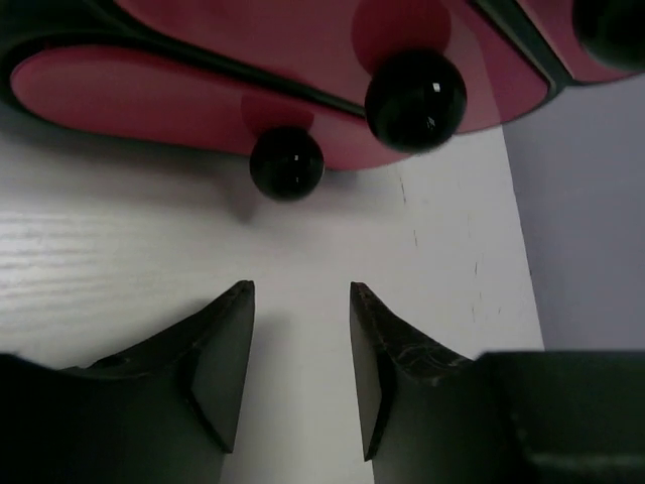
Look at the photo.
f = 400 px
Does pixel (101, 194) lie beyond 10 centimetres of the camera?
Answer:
yep
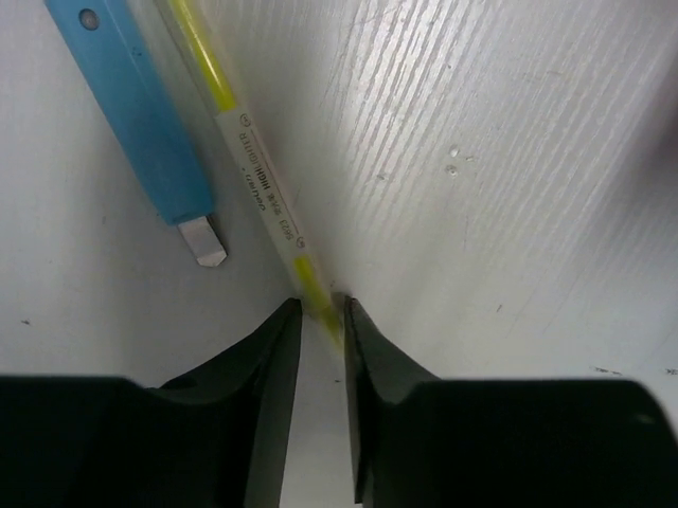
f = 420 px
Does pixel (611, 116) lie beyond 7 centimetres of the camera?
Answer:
yep
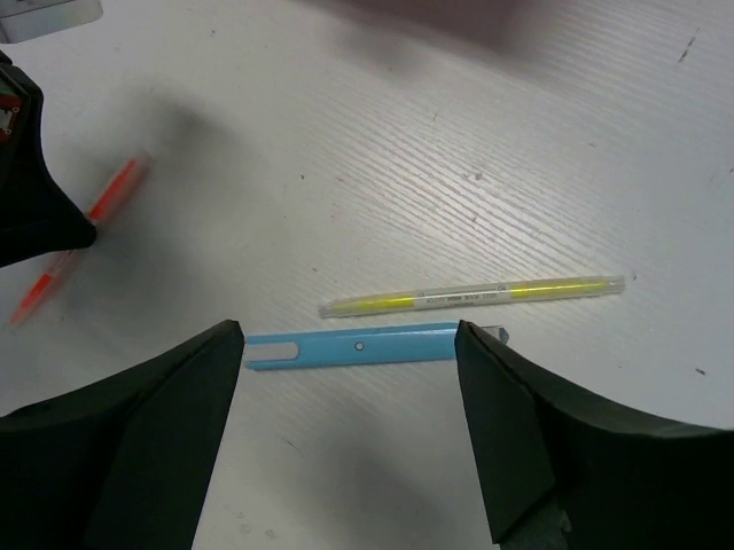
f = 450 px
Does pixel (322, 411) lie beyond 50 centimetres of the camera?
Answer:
nope
